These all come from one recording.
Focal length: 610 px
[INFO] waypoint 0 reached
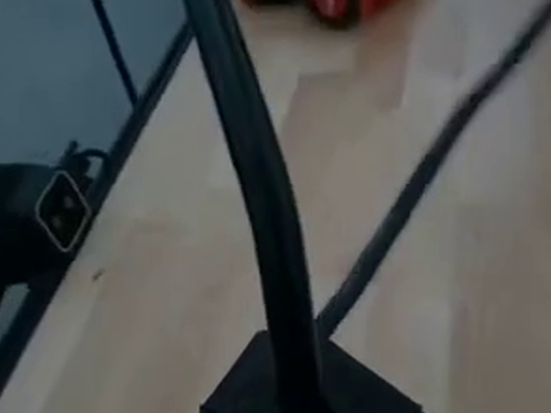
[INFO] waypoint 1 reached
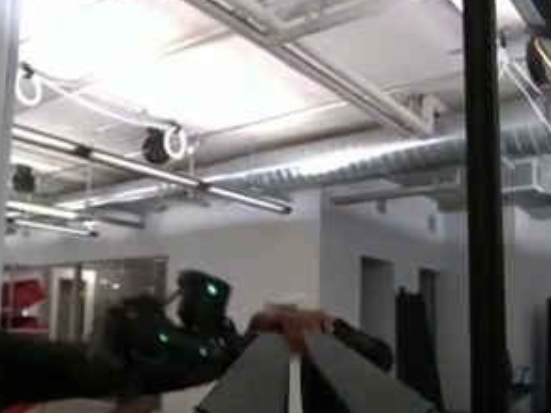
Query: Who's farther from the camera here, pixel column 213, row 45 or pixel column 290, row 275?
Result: pixel column 290, row 275
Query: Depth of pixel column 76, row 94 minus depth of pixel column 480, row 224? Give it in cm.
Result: 371.4 cm
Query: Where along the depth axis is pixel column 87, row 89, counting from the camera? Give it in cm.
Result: 449.6 cm
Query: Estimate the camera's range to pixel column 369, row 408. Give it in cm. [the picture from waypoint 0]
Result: 7.3 cm
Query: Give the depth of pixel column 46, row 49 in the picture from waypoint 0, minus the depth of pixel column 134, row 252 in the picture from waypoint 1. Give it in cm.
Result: -331.2 cm
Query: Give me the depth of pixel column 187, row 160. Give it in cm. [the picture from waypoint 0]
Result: 45.7 cm
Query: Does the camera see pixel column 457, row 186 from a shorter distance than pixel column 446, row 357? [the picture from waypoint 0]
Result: no
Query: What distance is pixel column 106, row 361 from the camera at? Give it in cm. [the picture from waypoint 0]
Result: 34.1 cm
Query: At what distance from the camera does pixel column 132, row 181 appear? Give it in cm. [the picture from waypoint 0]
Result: 45.2 cm
